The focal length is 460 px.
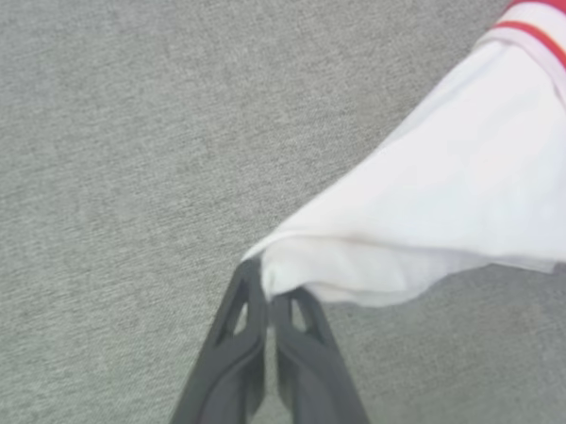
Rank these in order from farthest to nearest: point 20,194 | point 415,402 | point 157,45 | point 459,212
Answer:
point 157,45
point 20,194
point 415,402
point 459,212

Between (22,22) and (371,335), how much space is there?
0.20 meters

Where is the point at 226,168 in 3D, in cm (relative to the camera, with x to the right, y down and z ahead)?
(-2.1, -1.6, 17.5)

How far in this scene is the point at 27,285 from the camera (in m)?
0.16

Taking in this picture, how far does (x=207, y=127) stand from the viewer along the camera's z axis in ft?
0.59

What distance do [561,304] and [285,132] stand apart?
0.12 m

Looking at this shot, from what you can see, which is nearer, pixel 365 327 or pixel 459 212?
pixel 459 212

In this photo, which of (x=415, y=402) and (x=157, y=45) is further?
(x=157, y=45)

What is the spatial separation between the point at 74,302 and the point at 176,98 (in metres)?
0.09

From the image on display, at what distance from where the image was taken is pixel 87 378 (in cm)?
15.3

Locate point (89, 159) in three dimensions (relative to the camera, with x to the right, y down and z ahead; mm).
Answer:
(-74, -20, 179)

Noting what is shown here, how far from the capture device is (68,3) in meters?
0.21

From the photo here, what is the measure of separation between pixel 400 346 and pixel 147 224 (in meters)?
0.10

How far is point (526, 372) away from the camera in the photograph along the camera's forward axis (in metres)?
0.15

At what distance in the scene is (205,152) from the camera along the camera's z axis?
0.583 feet

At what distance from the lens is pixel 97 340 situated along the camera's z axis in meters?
0.16

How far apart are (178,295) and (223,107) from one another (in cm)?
7.5

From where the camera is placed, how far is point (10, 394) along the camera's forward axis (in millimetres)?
151

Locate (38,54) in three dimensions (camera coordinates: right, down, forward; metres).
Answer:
(-0.103, -0.067, 0.199)

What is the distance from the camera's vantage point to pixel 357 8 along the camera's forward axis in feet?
0.66

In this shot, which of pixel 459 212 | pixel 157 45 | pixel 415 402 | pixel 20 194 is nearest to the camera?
pixel 459 212

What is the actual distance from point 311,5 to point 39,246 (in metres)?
0.15

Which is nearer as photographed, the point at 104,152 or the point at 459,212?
the point at 459,212
